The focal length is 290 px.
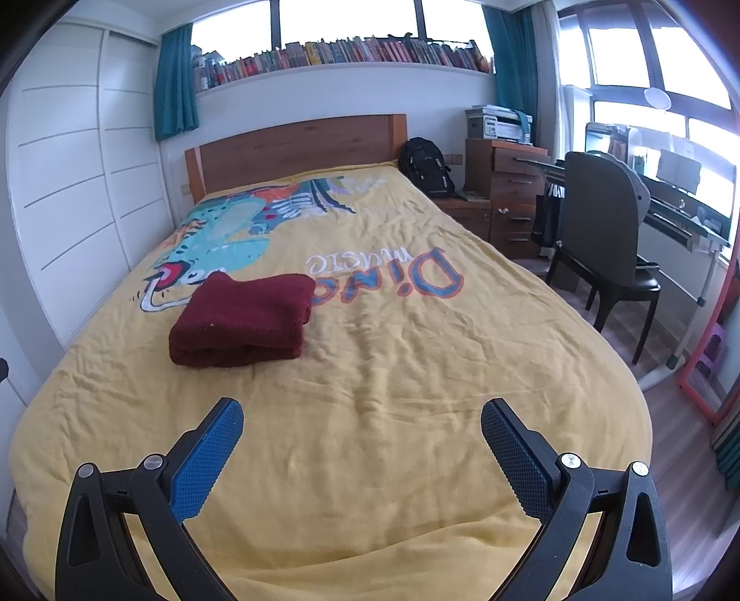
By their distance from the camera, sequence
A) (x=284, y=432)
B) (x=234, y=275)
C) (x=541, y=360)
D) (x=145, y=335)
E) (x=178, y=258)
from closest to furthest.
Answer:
(x=284, y=432), (x=541, y=360), (x=145, y=335), (x=234, y=275), (x=178, y=258)

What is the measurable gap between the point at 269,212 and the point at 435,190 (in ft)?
3.382

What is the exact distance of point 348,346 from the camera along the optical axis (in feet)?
1.519

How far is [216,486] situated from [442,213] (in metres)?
1.228

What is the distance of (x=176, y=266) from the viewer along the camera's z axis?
85.3 cm

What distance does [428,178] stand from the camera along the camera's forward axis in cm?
164.6

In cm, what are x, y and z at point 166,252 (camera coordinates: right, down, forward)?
(-88.6, -27.8, 102.9)

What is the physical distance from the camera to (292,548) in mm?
218

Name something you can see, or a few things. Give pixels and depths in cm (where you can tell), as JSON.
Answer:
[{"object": "dark chair", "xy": [606, 250]}, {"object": "black backpack", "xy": [426, 167], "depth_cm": 164.3}]

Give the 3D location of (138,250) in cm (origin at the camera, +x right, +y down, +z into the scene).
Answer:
(-144.3, -40.8, 136.4)

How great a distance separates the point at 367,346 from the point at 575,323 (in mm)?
422

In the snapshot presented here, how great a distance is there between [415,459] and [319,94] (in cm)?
208.4

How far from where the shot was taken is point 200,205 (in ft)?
5.051

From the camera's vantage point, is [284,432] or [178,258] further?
[178,258]

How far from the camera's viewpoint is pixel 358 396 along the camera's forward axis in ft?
1.230

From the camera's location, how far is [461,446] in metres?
0.304

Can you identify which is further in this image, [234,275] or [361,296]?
[234,275]

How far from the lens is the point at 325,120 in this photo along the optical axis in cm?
158.1
